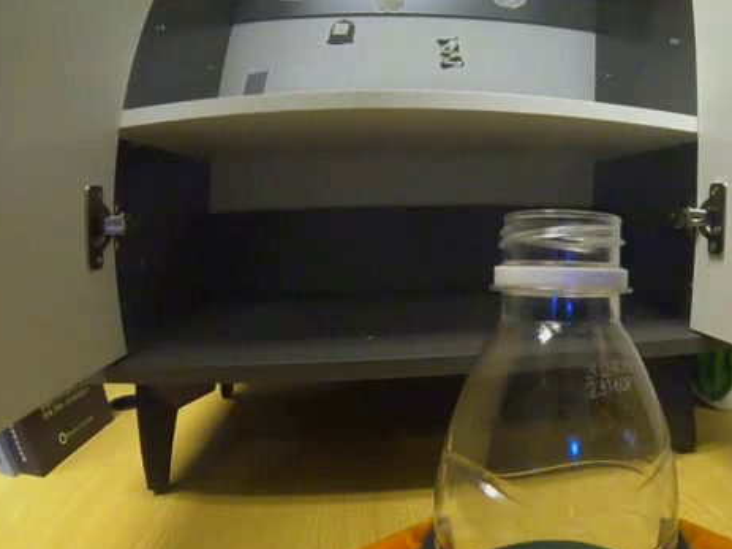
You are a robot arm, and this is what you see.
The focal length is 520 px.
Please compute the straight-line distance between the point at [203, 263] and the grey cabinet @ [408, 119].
The distance is about 13.4 inches.
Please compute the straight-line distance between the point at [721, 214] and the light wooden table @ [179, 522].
The distance is about 19.6 inches.
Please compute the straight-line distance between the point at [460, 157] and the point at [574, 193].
The distance is about 6.1 inches.
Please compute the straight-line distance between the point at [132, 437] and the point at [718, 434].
The distance is about 24.0 inches.
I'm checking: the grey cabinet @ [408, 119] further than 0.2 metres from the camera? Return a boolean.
True
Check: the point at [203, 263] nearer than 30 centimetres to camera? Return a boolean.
False
